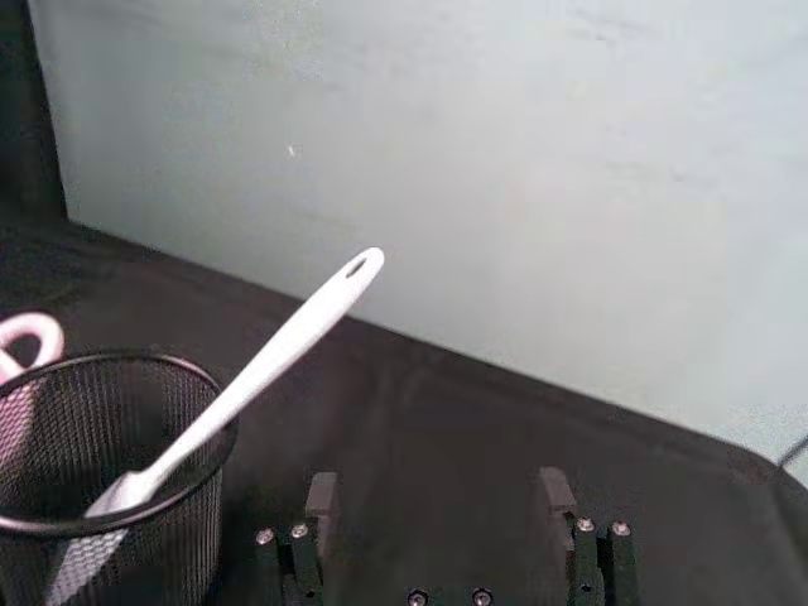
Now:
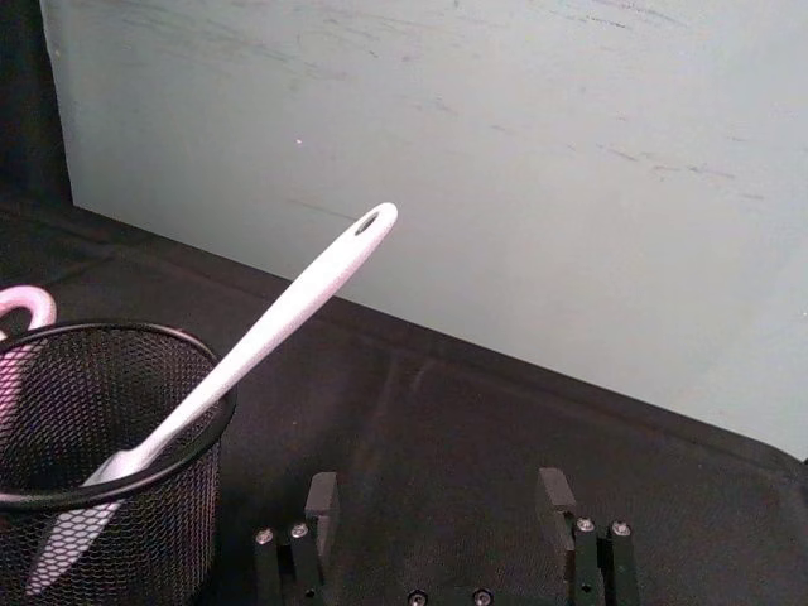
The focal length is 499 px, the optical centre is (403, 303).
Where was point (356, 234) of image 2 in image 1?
[347, 276]
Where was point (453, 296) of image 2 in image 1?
[447, 299]
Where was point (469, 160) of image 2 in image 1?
[459, 167]
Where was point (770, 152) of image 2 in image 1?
[752, 157]
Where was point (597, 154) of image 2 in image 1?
[585, 160]
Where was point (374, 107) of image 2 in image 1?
[365, 116]
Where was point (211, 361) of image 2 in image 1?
[214, 389]
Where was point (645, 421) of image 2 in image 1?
[631, 425]
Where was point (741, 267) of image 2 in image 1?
[726, 268]
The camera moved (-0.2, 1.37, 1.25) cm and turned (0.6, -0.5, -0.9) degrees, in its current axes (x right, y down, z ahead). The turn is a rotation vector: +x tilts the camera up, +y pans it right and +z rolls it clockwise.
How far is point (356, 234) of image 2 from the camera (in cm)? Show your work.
In image 1: (347, 276)
Lens distortion: small
With the camera's turn undone = (347, 276) rotated by (-0.6, 0.5, 0.9) degrees = (352, 280)
Disparity in y = 280 - 234 = 46 px
Pixels from centre = 280 - 303 = -23 px
Depth = (focal length · move down - pixels from centre · move ahead) / disparity = (499 · 1.37 - (-23) · 1.25) / 46 = (683.63 - (-28.75)) / 46 = 712.38 / 46 = 15.5 cm
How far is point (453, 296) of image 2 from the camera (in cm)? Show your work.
In image 1: (447, 299)
Lens distortion: small
With the camera's turn undone = (447, 299) rotated by (-0.6, 0.5, 0.9) degrees = (451, 305)
Disparity in y = 305 - 296 = 9 px, too small to triangulate
Depth ≈ 74.9 cm
